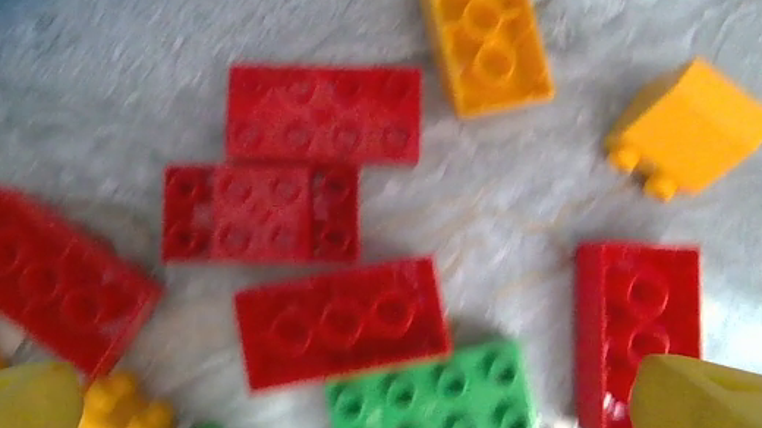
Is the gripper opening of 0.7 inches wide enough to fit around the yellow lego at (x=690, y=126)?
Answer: No
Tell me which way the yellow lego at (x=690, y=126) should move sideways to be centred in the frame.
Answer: Left
